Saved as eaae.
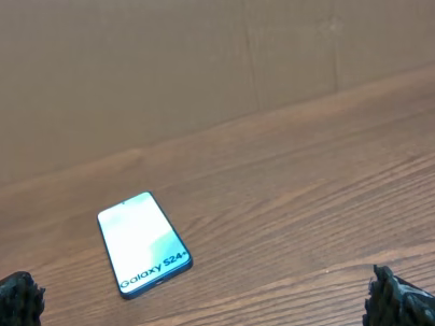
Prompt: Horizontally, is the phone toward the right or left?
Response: Left

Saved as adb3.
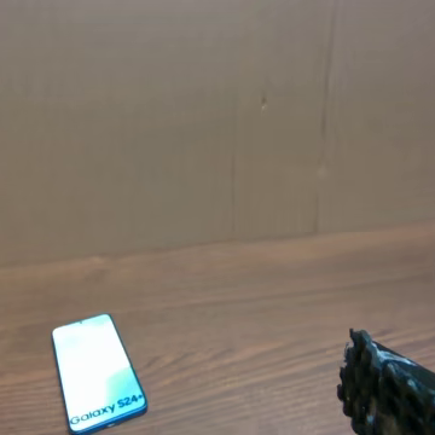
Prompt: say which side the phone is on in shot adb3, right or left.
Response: Left

